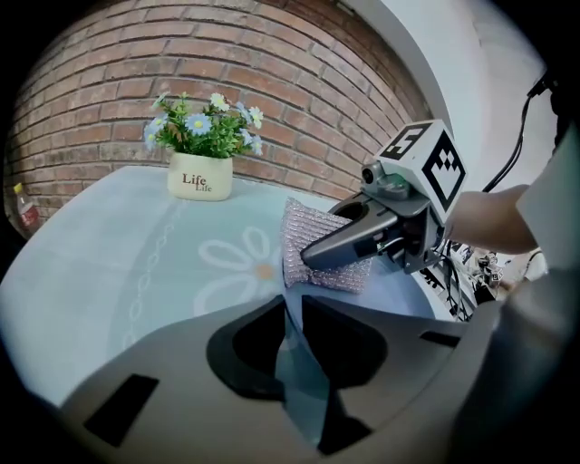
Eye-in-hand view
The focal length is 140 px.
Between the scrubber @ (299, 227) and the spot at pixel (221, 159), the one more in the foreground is the scrubber @ (299, 227).
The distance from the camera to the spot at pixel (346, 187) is 54.2 centimeters.
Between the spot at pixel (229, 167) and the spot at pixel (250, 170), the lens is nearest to the spot at pixel (229, 167).
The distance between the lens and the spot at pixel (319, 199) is 48.2 centimeters.
